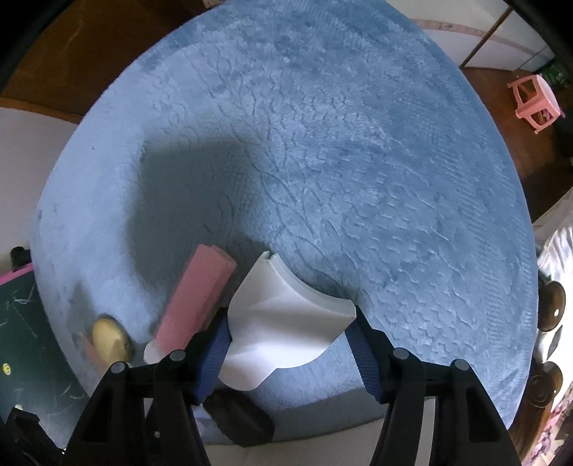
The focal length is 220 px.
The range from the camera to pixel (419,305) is 11 centimeters.
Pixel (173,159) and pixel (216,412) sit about 18 centimeters from each other.
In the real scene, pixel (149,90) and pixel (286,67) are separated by 12 centimeters, point to point.
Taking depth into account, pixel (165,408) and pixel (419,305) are 14 centimeters apart.
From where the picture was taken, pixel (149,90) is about 12 centimeters away.
